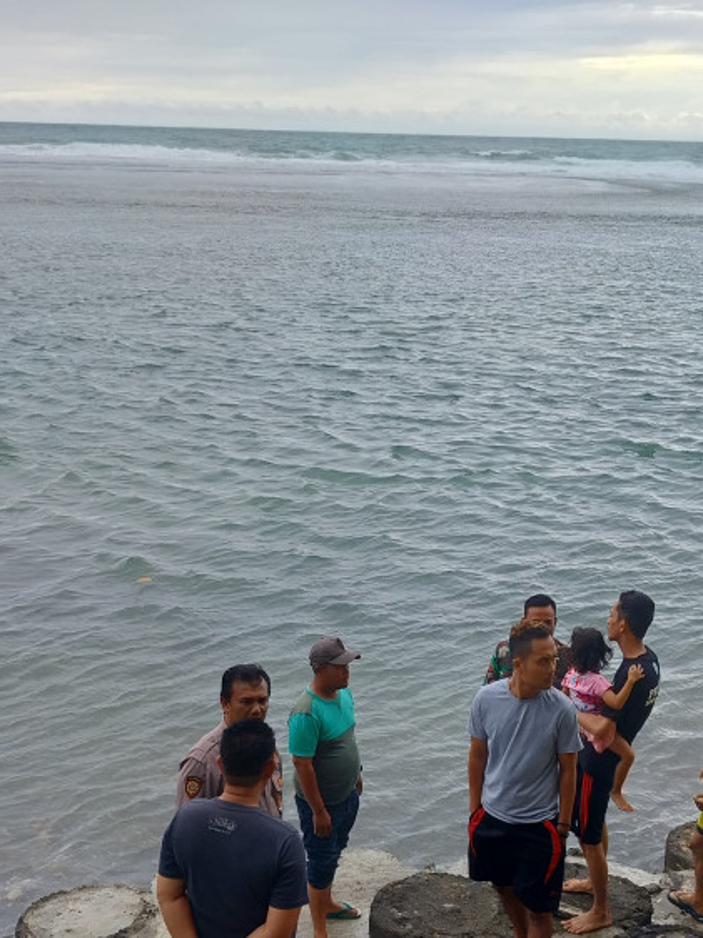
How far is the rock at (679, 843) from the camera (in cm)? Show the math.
Edge pixels: (680, 823), (676, 872)
Actual span ≈ 30.1 cm
Span in the image = sqrt((680 - 676)^2 + (872 - 823)^2) = 49 px
Focal length ≈ 1330 px
Distance from the camera = focal length * actual span / span in the image = 1330 * 30.1 / 49 = 817.0 cm
